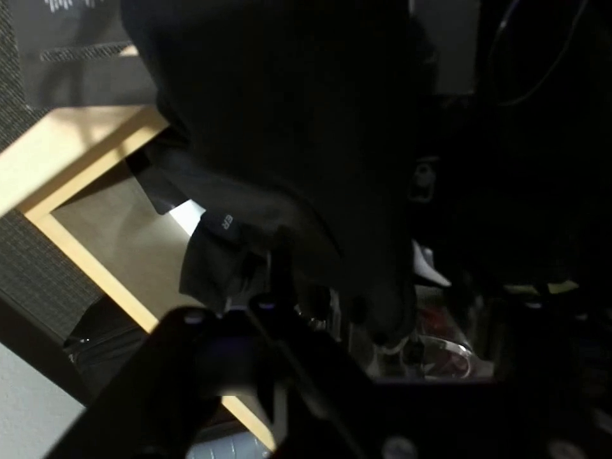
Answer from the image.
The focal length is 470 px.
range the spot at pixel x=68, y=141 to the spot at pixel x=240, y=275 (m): 0.14
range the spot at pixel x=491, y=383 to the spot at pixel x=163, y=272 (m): 0.23
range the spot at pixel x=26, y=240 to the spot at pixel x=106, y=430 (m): 1.12
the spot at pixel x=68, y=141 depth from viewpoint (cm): 17
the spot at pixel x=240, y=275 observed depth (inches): 12
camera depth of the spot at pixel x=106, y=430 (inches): 3
